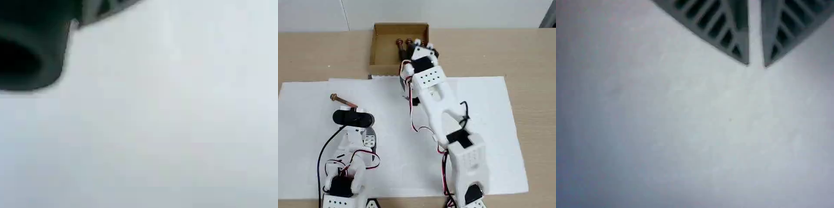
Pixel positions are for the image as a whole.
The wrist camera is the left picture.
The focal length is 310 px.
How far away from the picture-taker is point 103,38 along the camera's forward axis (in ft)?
0.571

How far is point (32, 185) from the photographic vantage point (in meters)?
0.213

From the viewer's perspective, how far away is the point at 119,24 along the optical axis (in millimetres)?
170

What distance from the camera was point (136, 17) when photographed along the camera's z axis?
0.551 ft

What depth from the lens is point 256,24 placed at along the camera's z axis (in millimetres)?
158

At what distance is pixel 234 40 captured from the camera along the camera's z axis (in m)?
0.161
